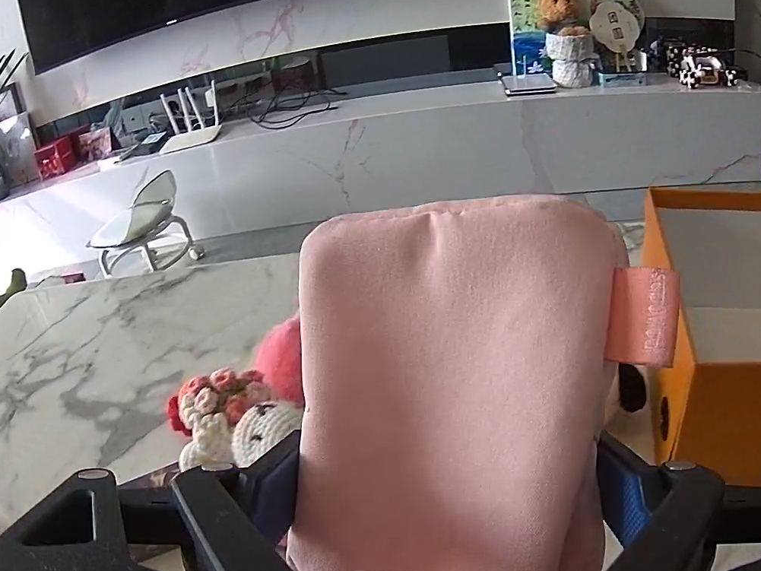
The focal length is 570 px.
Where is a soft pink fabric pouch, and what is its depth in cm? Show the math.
Location: (455, 327)
Endpoints: (306, 398), (602, 411)
Apparent size = √((602 - 306)² + (411 - 398)²) = 296 px
True size ≈ 6.4 cm
Depth = focal length × true size / apparent size = 570 × 6.4 / 296 = 12.3 cm
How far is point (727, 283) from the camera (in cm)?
44.4
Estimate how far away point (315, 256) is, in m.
0.127
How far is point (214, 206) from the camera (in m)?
1.615
